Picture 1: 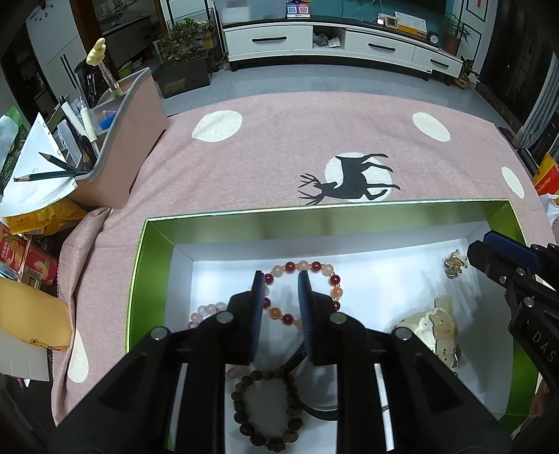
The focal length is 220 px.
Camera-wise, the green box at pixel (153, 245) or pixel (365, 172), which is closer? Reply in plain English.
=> The green box at pixel (153, 245) is closest.
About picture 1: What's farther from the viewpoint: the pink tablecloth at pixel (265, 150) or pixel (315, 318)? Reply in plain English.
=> The pink tablecloth at pixel (265, 150) is the farther one.
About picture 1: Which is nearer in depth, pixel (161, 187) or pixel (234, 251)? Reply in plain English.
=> Pixel (234, 251) is nearer.
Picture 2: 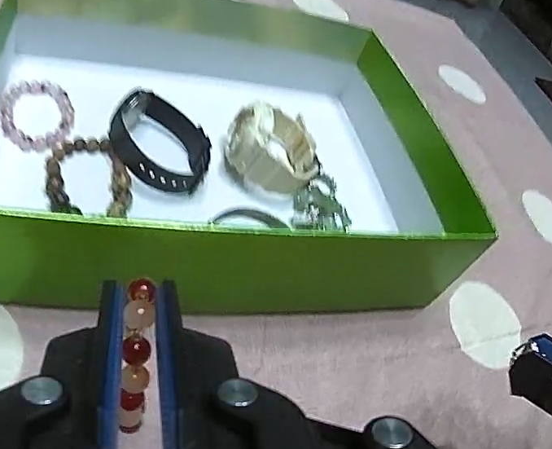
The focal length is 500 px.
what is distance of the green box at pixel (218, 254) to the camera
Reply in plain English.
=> I'd estimate 206 mm.
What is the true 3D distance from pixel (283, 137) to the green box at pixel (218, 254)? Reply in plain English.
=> approx 167 mm
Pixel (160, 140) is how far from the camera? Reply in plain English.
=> Approximately 315 mm.
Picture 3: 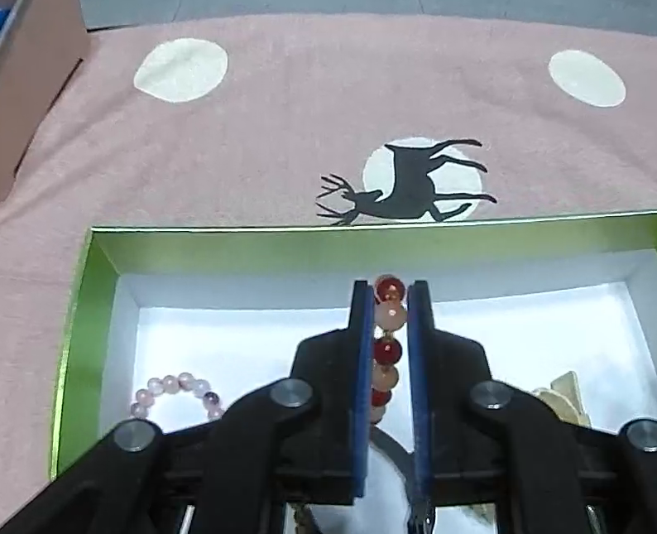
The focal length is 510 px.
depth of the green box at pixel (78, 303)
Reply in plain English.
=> About 176 mm.
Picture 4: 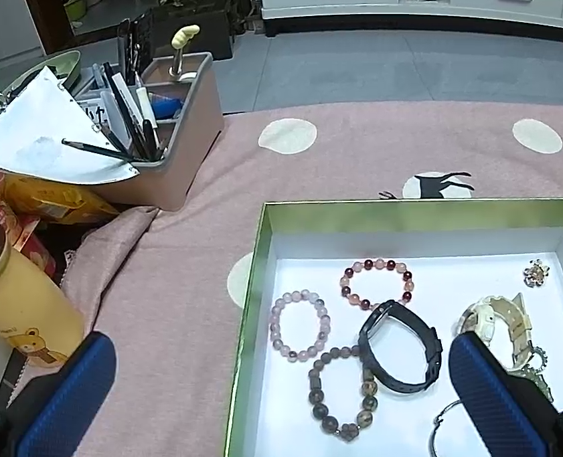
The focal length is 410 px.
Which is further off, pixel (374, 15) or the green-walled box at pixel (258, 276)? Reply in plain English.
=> Probably pixel (374, 15).
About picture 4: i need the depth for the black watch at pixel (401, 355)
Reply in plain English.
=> About 295 mm from the camera.
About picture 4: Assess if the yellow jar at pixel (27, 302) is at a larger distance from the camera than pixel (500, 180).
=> Nope
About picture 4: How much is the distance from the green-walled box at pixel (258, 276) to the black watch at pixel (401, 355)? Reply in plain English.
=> My estimate is 126 mm.
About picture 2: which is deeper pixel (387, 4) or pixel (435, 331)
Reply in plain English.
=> My answer is pixel (387, 4).
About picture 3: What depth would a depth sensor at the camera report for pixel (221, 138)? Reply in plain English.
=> Somewhere near 311 mm.
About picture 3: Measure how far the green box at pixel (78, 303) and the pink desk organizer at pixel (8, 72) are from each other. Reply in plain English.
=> They're about 182 mm apart.
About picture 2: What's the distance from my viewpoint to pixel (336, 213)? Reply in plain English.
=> Close to 321 mm.
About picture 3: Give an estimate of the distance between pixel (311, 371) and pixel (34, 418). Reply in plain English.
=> About 199 mm apart.
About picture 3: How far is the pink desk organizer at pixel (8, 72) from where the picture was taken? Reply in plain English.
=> It's about 253 mm away.
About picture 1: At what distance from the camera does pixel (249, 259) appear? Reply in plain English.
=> 167 mm from the camera.
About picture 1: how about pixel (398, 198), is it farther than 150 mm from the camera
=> Yep
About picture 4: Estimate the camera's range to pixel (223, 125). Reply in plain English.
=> Its depth is about 524 mm.
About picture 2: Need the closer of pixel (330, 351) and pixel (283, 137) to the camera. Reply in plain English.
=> Pixel (330, 351) is closer to the camera.
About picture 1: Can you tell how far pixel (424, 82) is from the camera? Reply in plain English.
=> The camera is 1229 mm from pixel (424, 82).
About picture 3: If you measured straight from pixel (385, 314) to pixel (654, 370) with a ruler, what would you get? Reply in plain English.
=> About 199 mm apart.
